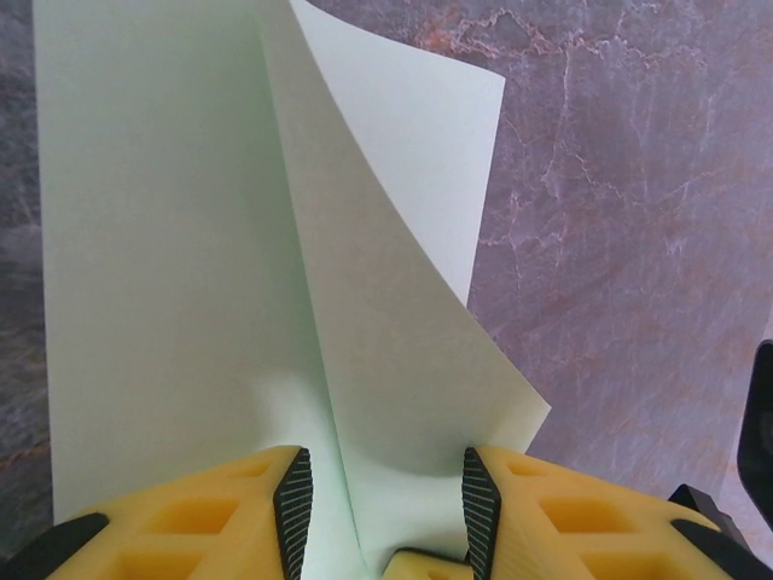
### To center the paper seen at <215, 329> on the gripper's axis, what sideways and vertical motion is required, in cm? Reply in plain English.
Shift 3.2 cm to the left and 2.7 cm up.

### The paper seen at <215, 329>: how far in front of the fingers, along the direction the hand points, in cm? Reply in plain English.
It's 0.6 cm.

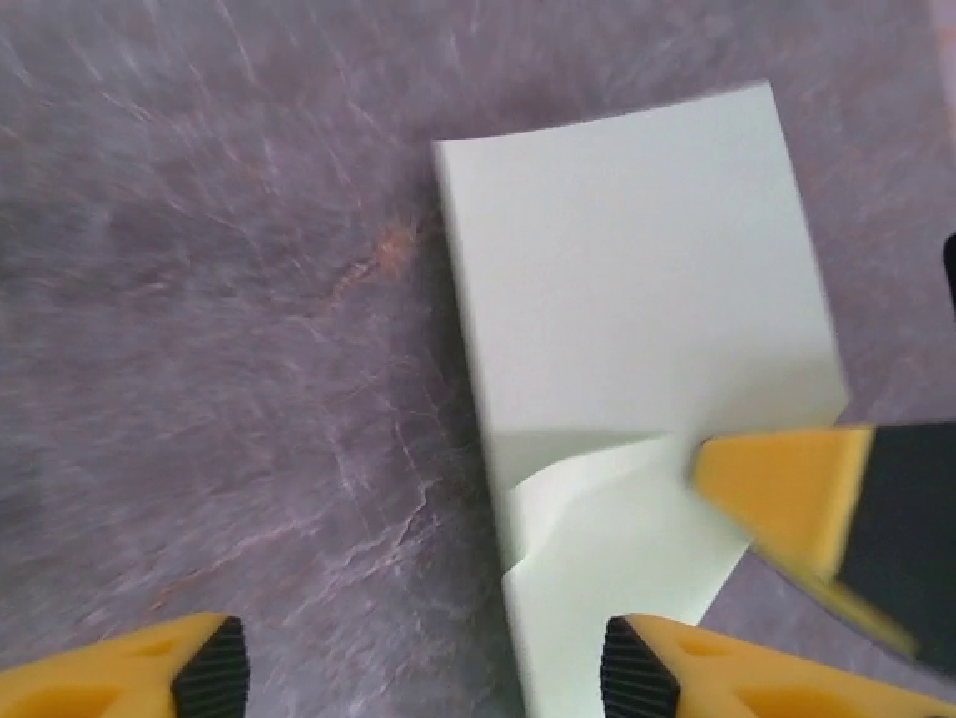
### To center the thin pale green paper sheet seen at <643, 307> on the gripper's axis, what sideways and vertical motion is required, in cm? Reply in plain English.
Shift 6.3 cm to the right and 1.4 cm up.

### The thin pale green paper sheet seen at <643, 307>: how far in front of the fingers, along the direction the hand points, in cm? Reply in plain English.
It's 11.4 cm.

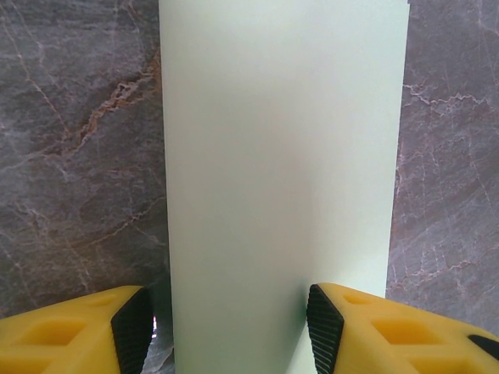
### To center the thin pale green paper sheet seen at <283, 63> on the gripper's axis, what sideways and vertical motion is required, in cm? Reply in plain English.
Shift 1.5 cm to the right and 5.9 cm up.

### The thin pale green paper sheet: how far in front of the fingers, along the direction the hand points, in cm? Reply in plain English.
It's 2.9 cm.

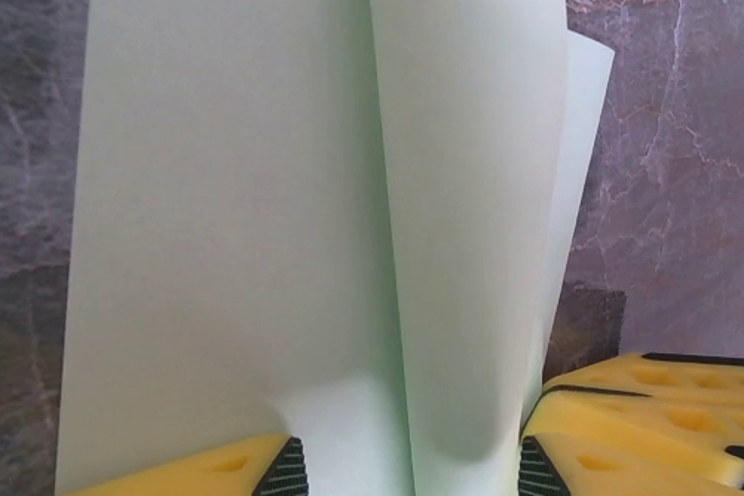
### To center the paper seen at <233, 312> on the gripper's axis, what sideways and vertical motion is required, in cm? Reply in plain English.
Shift 2.5 cm to the left and 2.8 cm up.

